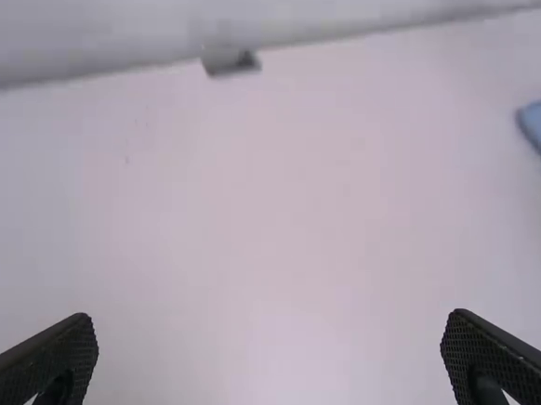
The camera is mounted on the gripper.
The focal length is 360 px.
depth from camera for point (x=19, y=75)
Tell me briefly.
In this image, the depth of point (x=19, y=75) is roughly 350 mm.
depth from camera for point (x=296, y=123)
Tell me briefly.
In this image, the depth of point (x=296, y=123) is roughly 401 mm.
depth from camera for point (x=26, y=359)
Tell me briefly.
In this image, the depth of point (x=26, y=359) is roughly 69 mm.
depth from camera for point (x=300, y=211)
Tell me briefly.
In this image, the depth of point (x=300, y=211) is roughly 353 mm.
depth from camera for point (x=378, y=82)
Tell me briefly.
In this image, the depth of point (x=378, y=82) is roughly 465 mm.
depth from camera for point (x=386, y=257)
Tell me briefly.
In this image, the depth of point (x=386, y=257) is roughly 353 mm.
